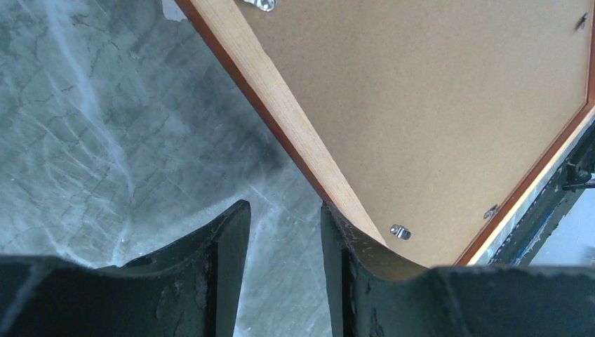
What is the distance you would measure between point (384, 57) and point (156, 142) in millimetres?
128

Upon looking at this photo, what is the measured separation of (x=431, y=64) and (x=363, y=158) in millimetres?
75

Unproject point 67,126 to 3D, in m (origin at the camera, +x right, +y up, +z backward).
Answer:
(-0.087, 0.017, -0.114)

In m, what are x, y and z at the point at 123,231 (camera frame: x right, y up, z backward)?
(-0.079, -0.028, -0.137)

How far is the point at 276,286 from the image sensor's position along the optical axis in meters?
0.199

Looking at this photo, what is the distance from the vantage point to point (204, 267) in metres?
0.076

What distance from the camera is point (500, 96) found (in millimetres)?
248

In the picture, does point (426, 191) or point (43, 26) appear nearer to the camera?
point (43, 26)

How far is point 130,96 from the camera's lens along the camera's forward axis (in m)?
0.122

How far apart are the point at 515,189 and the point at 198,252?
1.168 ft

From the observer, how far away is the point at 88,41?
110mm

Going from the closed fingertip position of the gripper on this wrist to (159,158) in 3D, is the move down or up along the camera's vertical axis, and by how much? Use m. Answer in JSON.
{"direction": "up", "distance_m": 0.023}

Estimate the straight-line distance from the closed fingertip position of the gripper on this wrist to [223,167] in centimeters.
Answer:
3.6

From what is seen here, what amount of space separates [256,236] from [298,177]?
0.140 feet

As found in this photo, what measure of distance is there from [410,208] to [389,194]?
0.108 feet

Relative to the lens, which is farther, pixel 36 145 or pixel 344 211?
pixel 344 211

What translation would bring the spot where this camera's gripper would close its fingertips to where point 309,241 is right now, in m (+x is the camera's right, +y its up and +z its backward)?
(0.014, -0.029, -0.051)

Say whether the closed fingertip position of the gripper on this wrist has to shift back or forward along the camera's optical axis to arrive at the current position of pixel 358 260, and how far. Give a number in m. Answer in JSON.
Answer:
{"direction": "back", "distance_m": 0.072}

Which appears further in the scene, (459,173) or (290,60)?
(459,173)

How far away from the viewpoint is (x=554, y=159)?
33.0cm

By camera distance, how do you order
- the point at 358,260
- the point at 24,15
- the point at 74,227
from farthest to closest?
the point at 74,227 > the point at 24,15 > the point at 358,260

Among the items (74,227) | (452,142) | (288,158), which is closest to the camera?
(74,227)

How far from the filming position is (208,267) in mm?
79

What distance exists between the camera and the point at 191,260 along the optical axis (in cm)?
7.7

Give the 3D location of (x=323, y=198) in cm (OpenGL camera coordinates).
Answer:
(1.6, -1.7, -18.7)

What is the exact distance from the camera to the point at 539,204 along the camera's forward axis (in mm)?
403

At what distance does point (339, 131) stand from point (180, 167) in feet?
0.285
